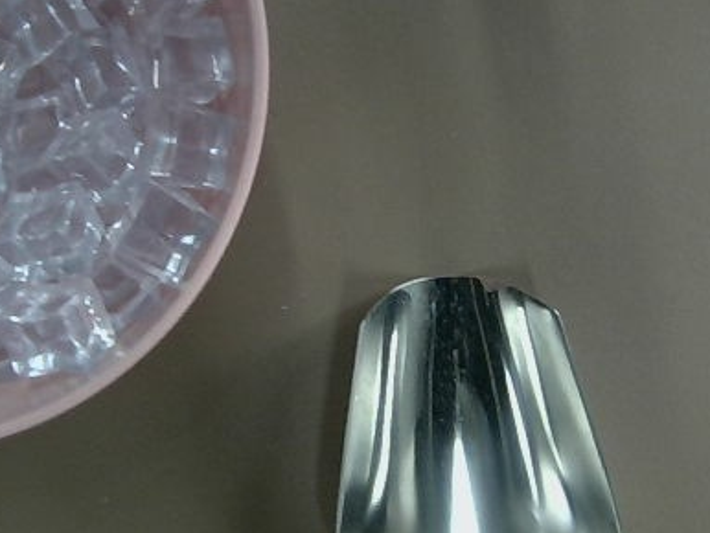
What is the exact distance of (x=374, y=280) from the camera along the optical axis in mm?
326

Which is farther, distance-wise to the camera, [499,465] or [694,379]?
[694,379]

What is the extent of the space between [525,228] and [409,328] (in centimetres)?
6.0

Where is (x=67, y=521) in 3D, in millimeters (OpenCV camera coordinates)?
(-111, 99, 324)

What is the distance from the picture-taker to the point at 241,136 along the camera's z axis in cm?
23.8

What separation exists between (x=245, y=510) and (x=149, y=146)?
145mm

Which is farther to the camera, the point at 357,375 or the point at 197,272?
the point at 357,375

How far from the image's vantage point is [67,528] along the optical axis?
0.324m

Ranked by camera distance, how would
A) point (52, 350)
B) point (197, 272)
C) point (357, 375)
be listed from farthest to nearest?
point (357, 375) → point (52, 350) → point (197, 272)

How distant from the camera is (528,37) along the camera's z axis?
1.067ft

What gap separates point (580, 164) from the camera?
328 mm

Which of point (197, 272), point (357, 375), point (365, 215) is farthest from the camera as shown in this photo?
point (365, 215)

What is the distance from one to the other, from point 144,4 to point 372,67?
9.0 cm

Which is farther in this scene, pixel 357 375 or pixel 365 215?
pixel 365 215

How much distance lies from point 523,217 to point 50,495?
211 mm

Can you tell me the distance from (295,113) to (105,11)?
0.255ft

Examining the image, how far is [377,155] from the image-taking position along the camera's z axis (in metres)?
0.324

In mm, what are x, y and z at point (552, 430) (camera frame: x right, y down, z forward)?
(72, 60, 312)

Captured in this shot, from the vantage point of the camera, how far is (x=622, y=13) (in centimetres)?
32.7

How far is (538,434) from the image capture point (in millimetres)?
312

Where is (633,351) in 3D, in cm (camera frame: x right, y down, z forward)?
(10.7, 3.3, 33.3)

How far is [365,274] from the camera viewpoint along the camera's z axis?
0.326 meters

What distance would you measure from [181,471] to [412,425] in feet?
0.302
